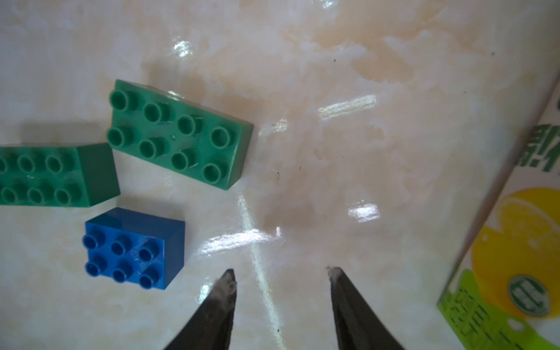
Prompt: Can you tell if the point at 418,174 is more than 4 centimetres away from the camera?
Response: Yes.

Prompt: Can you tell if the point at 274,154 is more than 7 centimetres away from the camera?
Response: Yes.

Prompt: Can you tell if the point at 165,223 is more than 20 centimetres away from the camera?
Response: No.

Prompt: Can you tell if the point at 477,159 is more than 7 centimetres away from the camera?
Response: Yes.

Prompt: Can you tell if the point at 110,287 is more than 6.1 centimetres away from the camera?
Response: Yes.

